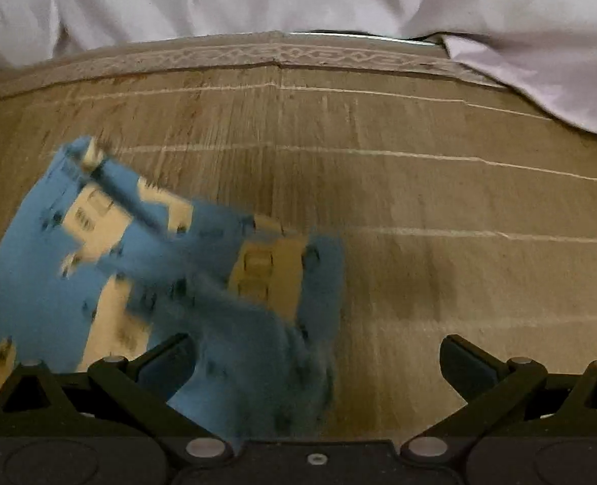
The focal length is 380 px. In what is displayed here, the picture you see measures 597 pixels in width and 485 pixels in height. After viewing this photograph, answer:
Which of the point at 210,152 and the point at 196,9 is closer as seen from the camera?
the point at 210,152

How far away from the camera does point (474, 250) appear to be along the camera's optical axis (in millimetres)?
219

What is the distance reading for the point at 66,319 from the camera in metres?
0.166

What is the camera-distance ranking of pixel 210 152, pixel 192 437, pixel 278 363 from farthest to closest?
1. pixel 210 152
2. pixel 278 363
3. pixel 192 437

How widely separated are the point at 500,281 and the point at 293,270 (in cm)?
13.0

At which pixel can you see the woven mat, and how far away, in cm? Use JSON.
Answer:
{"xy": [465, 212], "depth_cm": 23.1}

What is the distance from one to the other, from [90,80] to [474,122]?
0.344 metres

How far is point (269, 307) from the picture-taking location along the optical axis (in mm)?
165

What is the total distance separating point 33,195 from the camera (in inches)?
7.58

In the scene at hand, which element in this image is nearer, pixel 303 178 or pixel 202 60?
pixel 303 178

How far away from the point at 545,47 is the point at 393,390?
308 millimetres

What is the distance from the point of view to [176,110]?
27.3 cm

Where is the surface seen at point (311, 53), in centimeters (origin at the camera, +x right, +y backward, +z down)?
(0.9, -29.6, -16.1)

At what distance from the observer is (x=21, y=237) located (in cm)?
17.8

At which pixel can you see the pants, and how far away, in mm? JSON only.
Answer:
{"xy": [126, 283], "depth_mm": 171}

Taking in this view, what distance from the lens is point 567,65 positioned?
0.806 feet

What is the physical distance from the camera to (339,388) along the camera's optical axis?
18.4 centimetres

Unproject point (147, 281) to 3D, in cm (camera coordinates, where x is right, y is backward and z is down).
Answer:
(-7.3, -17.3, 1.8)

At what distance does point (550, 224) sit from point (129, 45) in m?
0.406
